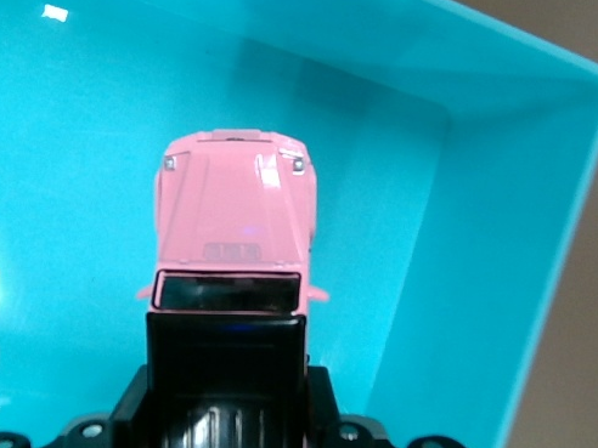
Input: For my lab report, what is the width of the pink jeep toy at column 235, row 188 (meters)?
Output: I'd estimate 0.052 m.
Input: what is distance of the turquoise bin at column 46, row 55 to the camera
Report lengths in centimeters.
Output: That's 23.9 cm.
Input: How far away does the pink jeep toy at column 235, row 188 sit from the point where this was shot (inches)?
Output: Its depth is about 5.9 in.
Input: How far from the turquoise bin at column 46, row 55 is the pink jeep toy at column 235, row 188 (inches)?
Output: Roughly 6.1 in in a straight line.
